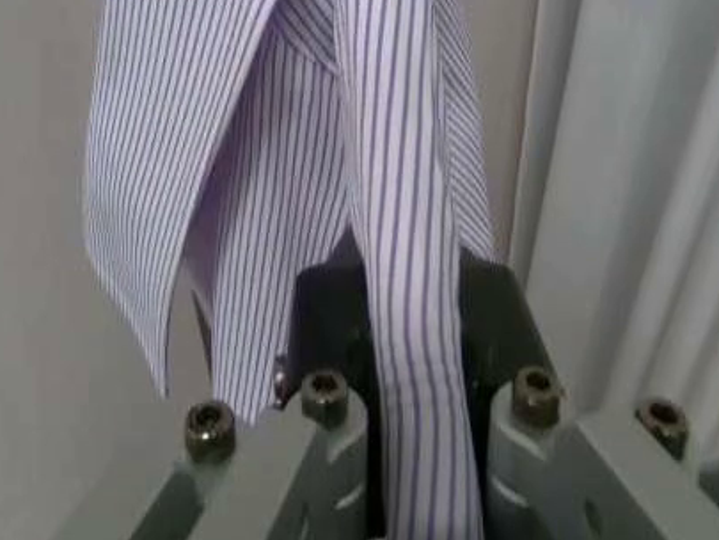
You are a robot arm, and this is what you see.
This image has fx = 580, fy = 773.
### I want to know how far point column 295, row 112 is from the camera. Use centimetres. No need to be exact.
Its depth is about 15 centimetres.

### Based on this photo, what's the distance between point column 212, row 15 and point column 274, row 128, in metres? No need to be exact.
approx 0.03 metres

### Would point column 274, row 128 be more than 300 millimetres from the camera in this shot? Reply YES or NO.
NO

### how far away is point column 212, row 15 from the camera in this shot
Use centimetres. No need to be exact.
I'd estimate 13 centimetres.

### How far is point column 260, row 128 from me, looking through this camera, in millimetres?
Around 148 millimetres.

